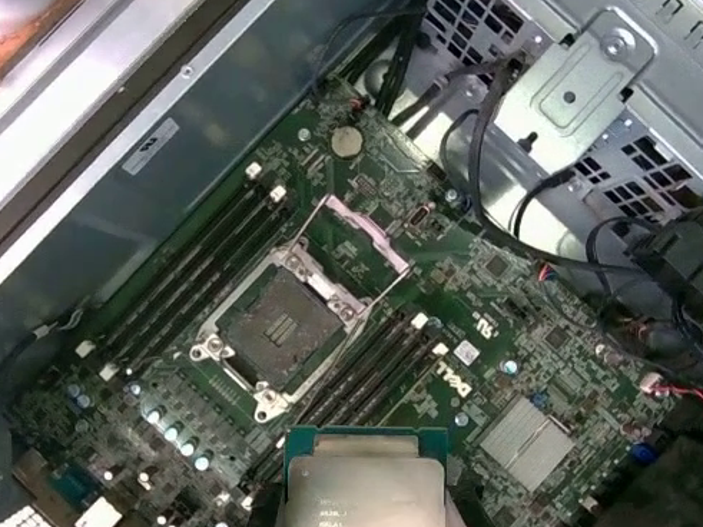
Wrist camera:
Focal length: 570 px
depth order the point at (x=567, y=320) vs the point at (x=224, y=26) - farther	the point at (x=567, y=320)
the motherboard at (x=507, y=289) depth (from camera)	36 cm
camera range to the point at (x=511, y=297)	36 cm
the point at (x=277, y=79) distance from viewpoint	31 cm
